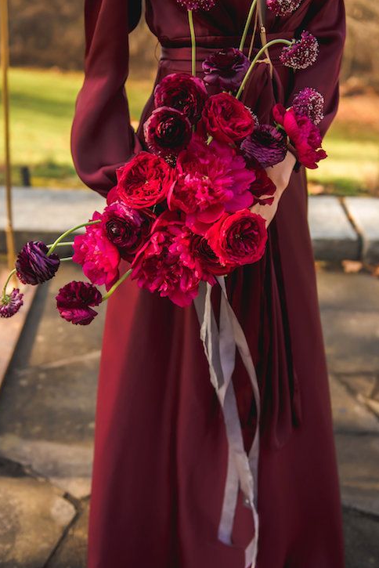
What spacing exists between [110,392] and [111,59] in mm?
833

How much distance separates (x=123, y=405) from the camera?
172 cm

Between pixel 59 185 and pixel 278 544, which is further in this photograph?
pixel 59 185

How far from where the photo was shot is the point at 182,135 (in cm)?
112

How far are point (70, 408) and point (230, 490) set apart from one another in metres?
1.22

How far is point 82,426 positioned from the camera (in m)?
2.70

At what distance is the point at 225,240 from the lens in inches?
41.9

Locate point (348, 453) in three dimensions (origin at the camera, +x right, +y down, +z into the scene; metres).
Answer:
(0.62, 0.65, 2.58)

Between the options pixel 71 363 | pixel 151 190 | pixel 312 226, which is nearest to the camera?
pixel 151 190

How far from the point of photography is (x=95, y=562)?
1846mm

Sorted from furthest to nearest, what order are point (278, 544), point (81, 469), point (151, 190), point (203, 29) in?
point (81, 469)
point (278, 544)
point (203, 29)
point (151, 190)

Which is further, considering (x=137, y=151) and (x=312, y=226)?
(x=312, y=226)

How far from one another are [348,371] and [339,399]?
0.23m

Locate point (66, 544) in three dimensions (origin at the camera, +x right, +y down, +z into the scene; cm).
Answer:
(-40, 84, 217)

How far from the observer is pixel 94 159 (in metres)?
1.54

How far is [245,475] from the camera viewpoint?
1635mm

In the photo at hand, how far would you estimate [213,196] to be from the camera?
3.57ft

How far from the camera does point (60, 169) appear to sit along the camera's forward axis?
5.39 m

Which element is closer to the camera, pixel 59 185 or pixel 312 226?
pixel 312 226

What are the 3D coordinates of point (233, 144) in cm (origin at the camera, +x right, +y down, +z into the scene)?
(8, -25, 118)

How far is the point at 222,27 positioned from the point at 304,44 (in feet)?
1.10

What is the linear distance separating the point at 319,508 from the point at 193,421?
50 centimetres

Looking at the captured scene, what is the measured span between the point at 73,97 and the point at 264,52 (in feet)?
20.5
